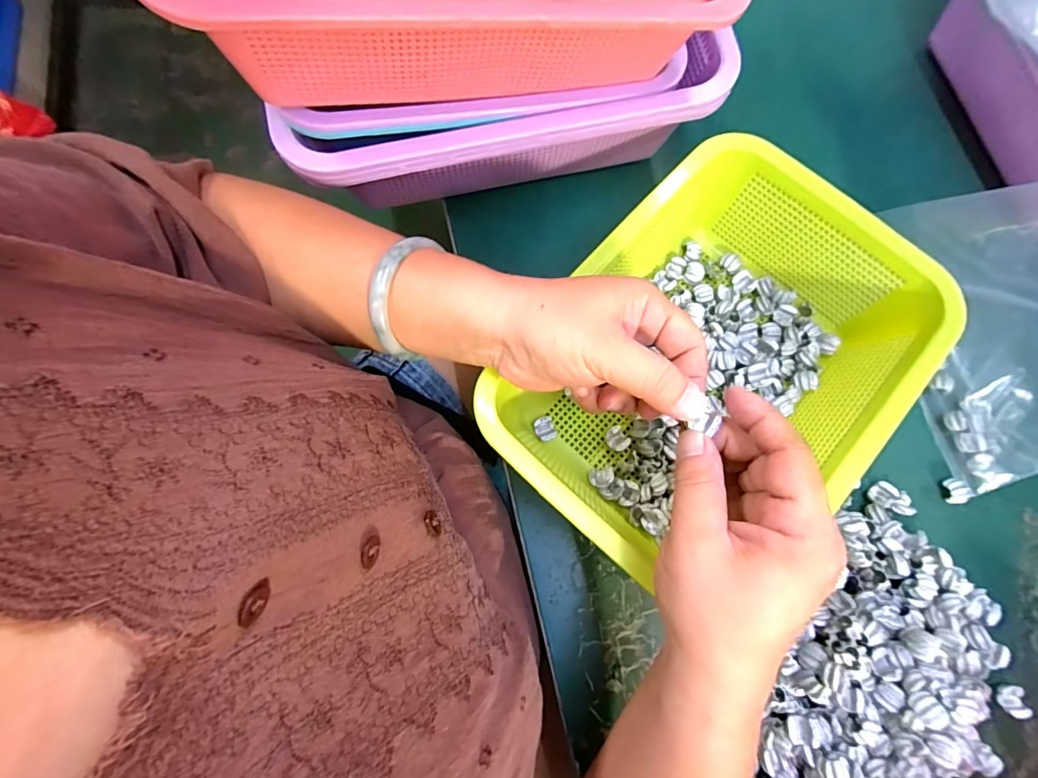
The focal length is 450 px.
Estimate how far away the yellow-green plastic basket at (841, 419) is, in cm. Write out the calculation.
Edge pixels: (869, 210), (582, 532)
Real span ≈ 28.6 cm
Span in pixels = √((869 − 582)² + (532 − 210)²) = 431 px
Depth = focal length × real span / span in pixels = 450 × 28.6 / 431 = 29.9 cm
